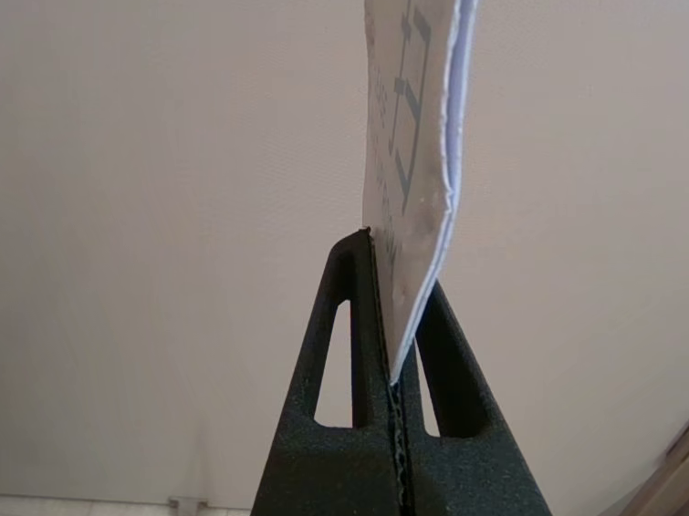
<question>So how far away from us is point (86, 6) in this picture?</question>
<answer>Close to 40.0 cm.</answer>
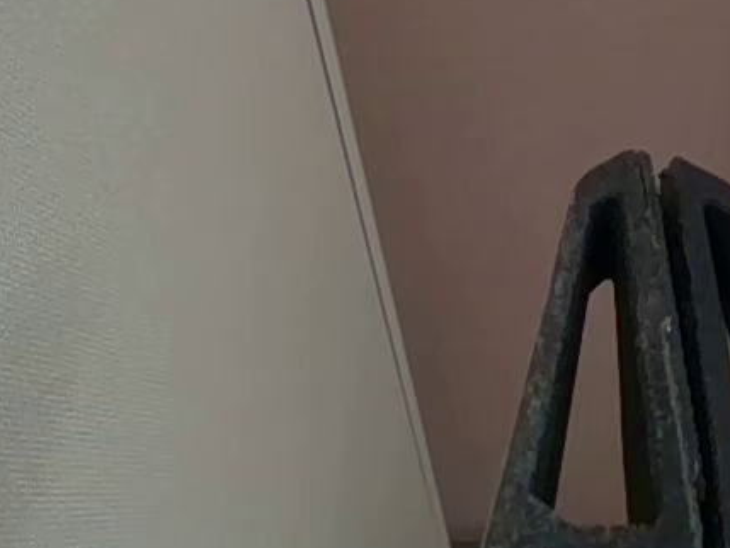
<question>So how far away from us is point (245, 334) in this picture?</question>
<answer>Close to 39.0 cm.</answer>
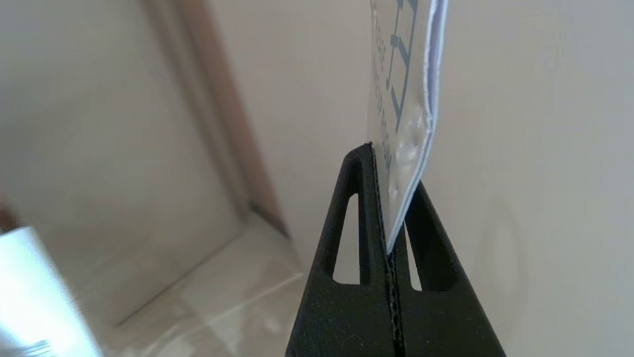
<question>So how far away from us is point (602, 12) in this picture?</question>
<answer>Close to 26.6 cm.</answer>
